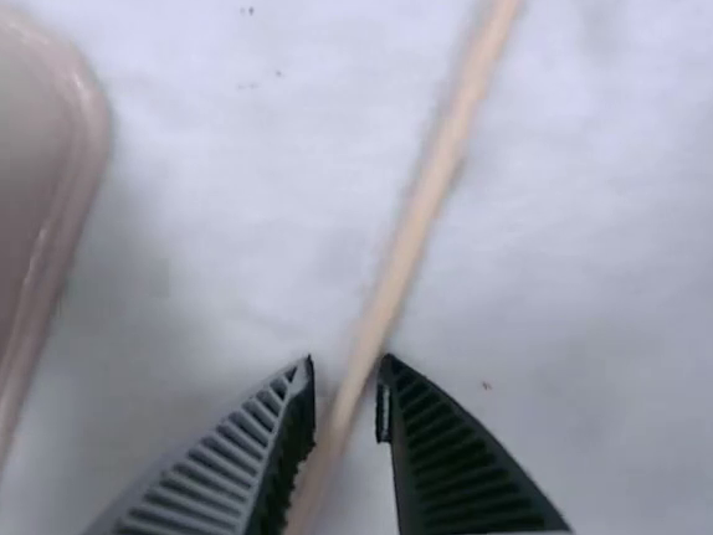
Q: distance from camera to the point at column 653, row 135 in centimeters? Digits only.
A: 10
Q: Range to the point at column 155, row 334 in centimeters? Digits only.
A: 12
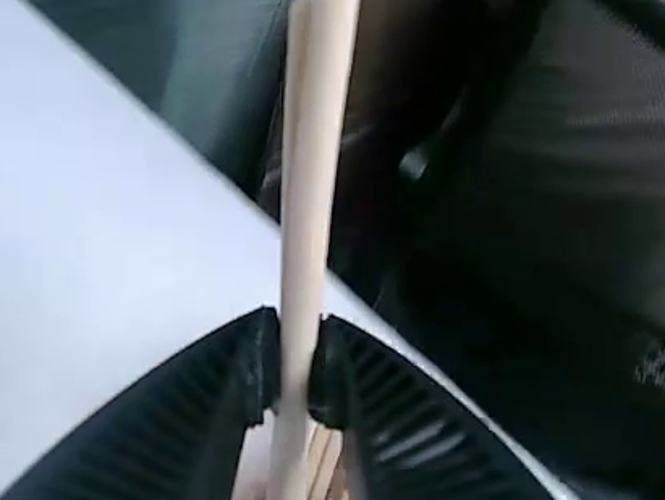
Q: distance from camera to the point at column 423, row 406 in centimeters? Digits only.
A: 11
Q: Range to the point at column 460, row 436 in centimeters? Digits only.
A: 10
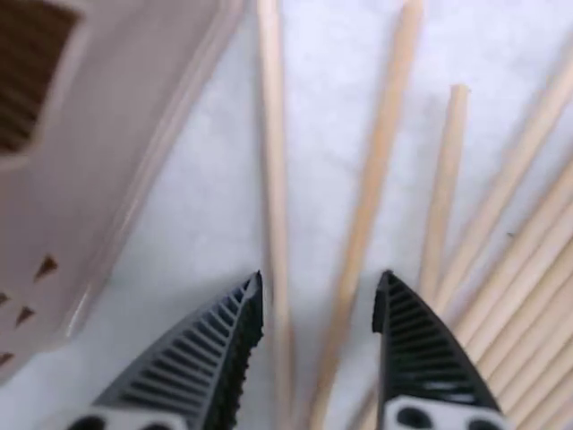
Q: distance from camera to the point at column 226, row 19 in centimeters? Digits only.
A: 9
Q: Range to the point at column 445, row 116 in centimeters? Digits only.
A: 10
